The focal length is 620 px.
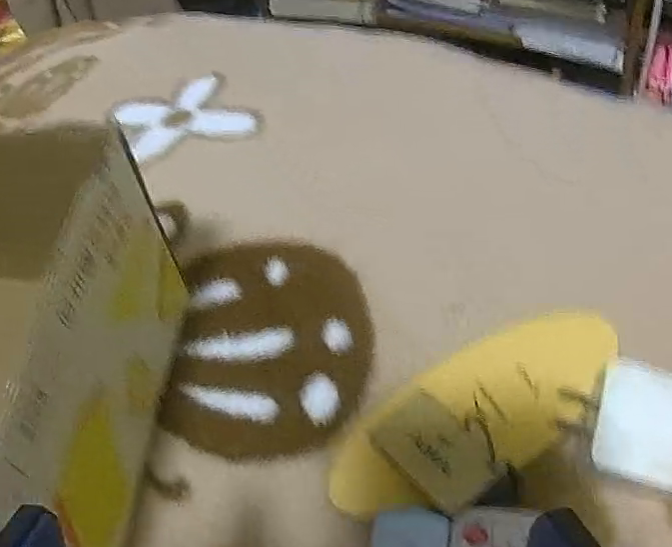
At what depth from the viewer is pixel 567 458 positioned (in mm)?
229

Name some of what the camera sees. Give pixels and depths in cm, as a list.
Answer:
- rug (497, 200): 31.4 cm

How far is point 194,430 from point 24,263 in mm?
129

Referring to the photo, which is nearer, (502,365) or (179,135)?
(502,365)

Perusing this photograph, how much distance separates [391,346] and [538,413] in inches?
2.74

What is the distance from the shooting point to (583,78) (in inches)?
39.12

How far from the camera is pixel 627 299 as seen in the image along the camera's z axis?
270 millimetres

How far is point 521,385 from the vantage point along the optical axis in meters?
0.243

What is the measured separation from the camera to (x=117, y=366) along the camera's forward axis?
0.697ft

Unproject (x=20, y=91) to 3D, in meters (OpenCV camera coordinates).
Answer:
(-0.272, -0.167, 0.473)

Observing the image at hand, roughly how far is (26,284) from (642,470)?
0.304 meters

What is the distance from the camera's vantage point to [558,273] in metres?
0.282

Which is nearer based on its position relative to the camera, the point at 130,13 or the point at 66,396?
the point at 66,396

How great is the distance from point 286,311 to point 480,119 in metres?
0.175

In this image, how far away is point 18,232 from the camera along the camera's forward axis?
0.870 ft

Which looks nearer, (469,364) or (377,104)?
(469,364)

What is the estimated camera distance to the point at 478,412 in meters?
0.237

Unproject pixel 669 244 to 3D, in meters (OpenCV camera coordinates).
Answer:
(0.174, -0.019, 0.288)
